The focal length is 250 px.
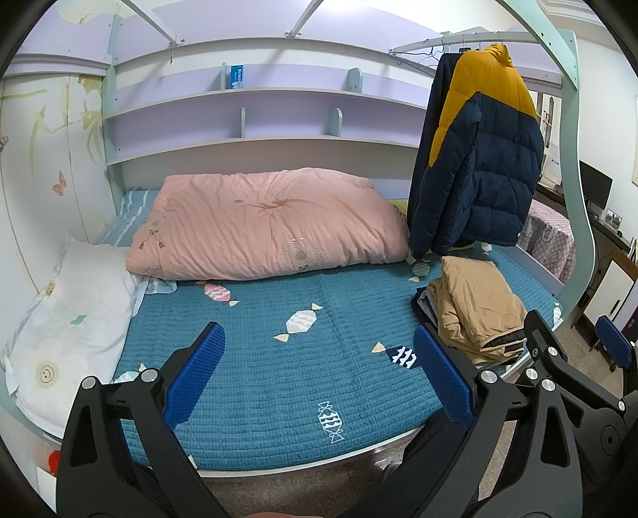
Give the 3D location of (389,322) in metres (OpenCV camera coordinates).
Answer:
(0.202, 0.184, 0.686)

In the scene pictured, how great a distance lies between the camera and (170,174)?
104.5cm

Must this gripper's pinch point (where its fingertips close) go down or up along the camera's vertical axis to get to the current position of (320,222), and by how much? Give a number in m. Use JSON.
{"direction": "up", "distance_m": 0.147}

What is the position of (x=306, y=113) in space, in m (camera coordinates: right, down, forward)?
(-0.065, -0.711, 1.064)

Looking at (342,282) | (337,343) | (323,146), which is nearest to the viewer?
(337,343)

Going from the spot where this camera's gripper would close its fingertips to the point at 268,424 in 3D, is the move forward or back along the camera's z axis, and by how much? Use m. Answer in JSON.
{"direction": "forward", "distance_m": 0.295}

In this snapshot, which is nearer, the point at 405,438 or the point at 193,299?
the point at 405,438

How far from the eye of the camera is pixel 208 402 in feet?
1.465

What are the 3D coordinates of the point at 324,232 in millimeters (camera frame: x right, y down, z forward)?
(14, -82, 760)

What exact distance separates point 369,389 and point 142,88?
149.4cm

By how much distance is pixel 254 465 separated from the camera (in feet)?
1.129

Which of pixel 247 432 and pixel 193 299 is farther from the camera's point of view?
pixel 193 299

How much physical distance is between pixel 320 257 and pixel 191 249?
0.399 metres

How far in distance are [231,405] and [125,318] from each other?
418mm

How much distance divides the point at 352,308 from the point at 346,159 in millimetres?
835

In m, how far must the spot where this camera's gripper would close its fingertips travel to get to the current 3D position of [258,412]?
0.454

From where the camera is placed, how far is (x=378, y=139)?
3.990ft

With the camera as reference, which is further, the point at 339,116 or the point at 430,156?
the point at 339,116

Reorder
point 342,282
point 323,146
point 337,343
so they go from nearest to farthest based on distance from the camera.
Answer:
point 337,343 < point 342,282 < point 323,146

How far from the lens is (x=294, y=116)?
1.060 metres

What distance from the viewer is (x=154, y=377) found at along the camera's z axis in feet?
0.217

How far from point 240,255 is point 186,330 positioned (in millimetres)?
276

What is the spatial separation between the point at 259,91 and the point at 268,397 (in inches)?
44.71

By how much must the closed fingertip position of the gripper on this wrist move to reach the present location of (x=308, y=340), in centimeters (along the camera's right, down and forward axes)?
(-3.1, 17.8, 49.6)

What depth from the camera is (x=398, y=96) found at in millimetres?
1129

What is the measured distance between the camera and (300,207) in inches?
31.09

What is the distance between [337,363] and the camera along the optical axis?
1.877 ft
